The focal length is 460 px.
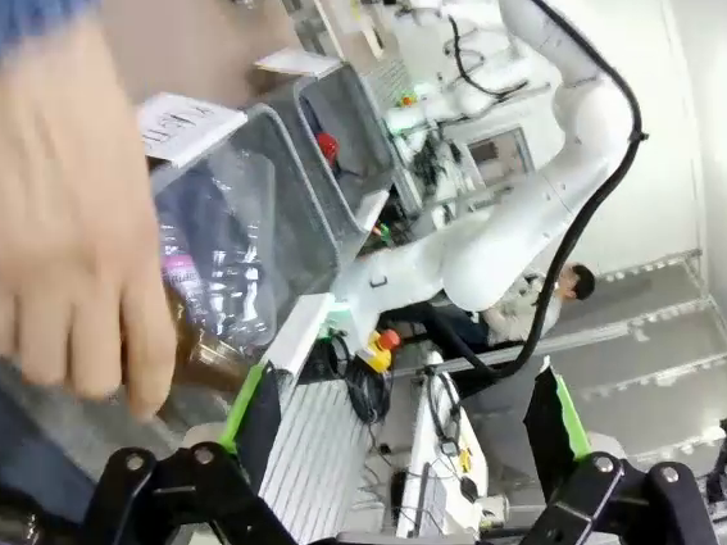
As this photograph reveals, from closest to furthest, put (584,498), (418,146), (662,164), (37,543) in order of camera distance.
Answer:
(584,498) → (37,543) → (418,146) → (662,164)

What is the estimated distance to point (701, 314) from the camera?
2851 millimetres

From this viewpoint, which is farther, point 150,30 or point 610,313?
point 610,313

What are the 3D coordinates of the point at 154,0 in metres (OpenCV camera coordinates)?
(-0.254, -0.328, 0.452)

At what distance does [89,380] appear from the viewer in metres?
0.158

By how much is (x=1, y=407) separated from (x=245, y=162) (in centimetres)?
35.8

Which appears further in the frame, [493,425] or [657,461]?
[493,425]

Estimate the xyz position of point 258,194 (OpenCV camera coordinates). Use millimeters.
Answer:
(-122, -91, 521)

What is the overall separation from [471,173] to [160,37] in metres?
2.444

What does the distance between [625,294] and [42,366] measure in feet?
12.938

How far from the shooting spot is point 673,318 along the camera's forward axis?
2962 mm

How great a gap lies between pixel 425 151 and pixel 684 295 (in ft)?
8.347

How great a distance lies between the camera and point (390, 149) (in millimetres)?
837

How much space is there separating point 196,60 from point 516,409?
317.5cm

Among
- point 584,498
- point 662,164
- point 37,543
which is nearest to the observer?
point 584,498

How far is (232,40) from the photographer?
1.987 ft

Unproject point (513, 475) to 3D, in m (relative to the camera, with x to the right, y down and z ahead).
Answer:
(0.983, 1.333, 2.738)

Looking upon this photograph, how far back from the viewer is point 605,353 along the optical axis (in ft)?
10.076

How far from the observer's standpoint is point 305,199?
543mm

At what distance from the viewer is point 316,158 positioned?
572 mm

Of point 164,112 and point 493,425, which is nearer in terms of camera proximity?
point 164,112

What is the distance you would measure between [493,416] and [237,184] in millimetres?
3105

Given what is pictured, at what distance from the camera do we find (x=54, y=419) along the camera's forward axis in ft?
0.869
